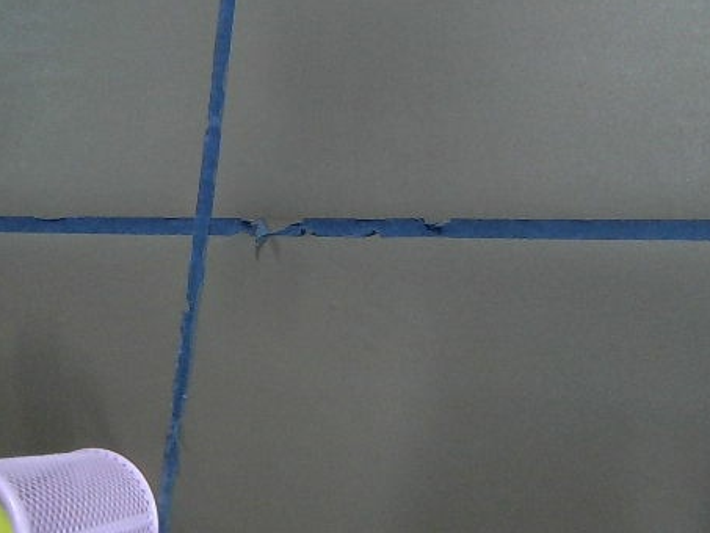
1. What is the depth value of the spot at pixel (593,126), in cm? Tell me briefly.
It's roughly 35.4 cm from the lens.
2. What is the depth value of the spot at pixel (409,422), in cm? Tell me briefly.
It's roughly 35.5 cm from the lens.
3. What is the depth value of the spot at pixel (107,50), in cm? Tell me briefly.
It's roughly 44.9 cm from the lens.
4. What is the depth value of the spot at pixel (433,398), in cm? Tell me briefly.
It's roughly 35.3 cm from the lens.
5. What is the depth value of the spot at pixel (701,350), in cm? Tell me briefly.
It's roughly 32.1 cm from the lens.
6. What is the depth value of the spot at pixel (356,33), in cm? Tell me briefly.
It's roughly 40.2 cm from the lens.
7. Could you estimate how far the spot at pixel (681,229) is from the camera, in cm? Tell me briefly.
It's 33.3 cm away.
